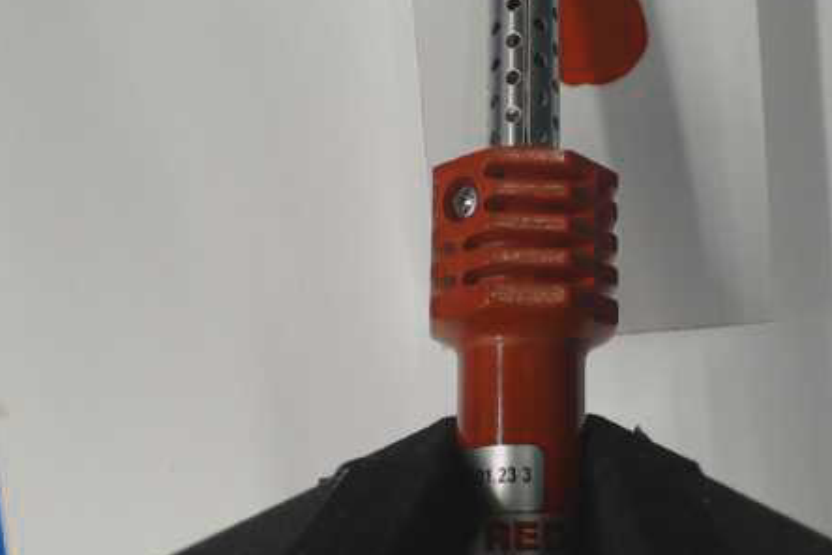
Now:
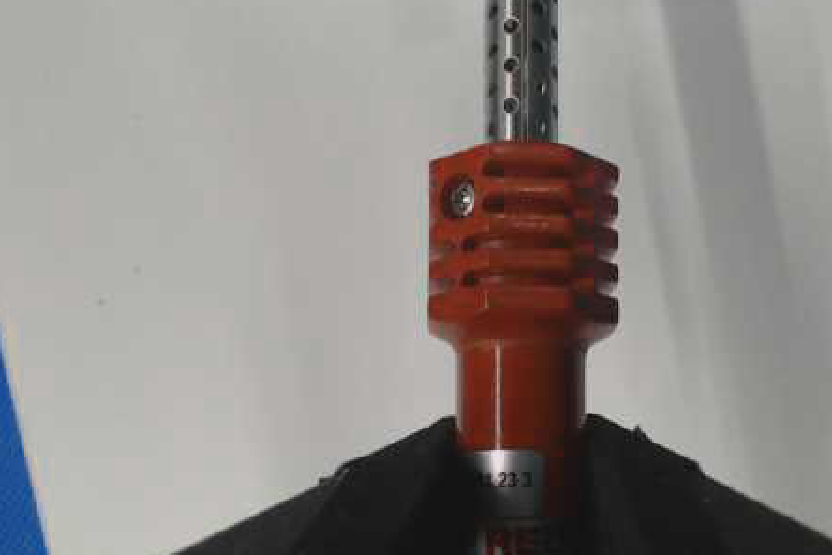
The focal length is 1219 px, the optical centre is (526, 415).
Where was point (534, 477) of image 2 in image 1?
moved
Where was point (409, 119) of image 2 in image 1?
hidden
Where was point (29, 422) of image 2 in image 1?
out of view
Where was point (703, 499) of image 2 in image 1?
on the gripper
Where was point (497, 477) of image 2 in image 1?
moved
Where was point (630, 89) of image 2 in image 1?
hidden
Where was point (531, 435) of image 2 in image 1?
moved
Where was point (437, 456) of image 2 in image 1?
on the gripper
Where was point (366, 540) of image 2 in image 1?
on the gripper
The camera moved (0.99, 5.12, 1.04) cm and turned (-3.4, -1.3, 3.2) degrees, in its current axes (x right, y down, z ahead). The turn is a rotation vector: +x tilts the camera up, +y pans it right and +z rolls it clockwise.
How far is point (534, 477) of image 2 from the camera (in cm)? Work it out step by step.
In image 1: it moved, so can't triangulate
Depth ≈ 14.8 cm
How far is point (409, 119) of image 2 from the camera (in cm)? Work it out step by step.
In image 1: hidden, so can't triangulate
Depth ≈ 20.9 cm
